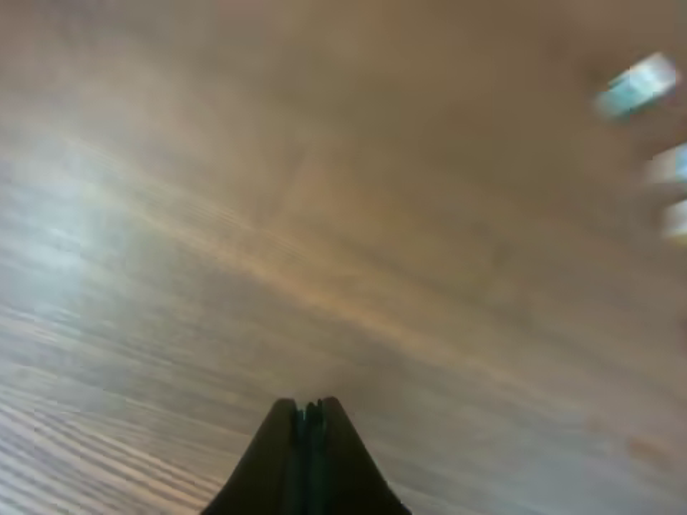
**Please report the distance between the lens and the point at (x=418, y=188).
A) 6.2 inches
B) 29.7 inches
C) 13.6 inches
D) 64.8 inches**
C

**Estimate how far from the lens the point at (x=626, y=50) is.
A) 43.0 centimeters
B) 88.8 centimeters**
A

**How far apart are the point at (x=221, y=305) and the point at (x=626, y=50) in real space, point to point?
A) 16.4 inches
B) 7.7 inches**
A

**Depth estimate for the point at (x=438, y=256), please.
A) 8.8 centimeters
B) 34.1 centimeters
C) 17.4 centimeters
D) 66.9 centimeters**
B

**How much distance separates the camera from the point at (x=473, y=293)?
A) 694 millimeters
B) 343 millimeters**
B

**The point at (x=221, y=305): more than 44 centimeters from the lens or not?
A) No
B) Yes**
A

